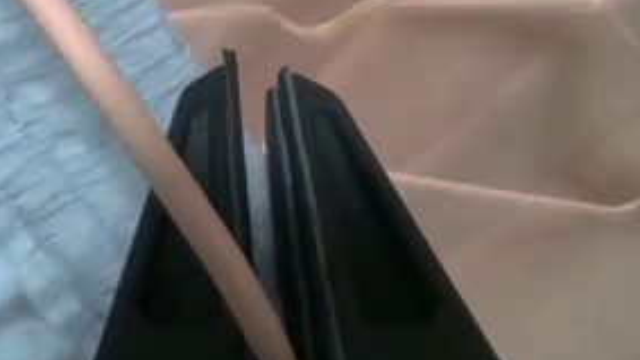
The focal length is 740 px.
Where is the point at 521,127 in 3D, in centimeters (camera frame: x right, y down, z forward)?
(14.7, -4.0, 57.5)

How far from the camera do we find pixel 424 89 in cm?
58.4

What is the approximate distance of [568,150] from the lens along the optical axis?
1.881 feet

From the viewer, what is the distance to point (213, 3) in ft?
2.04

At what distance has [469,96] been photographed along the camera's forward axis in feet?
1.89

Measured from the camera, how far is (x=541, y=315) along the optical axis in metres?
0.65

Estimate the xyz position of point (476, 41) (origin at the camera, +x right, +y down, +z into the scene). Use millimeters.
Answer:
(111, -100, 550)

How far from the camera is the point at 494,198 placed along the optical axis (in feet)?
2.02

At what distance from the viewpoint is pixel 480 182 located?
2.011 feet

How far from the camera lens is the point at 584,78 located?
0.54 metres

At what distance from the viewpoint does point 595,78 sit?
53.8cm
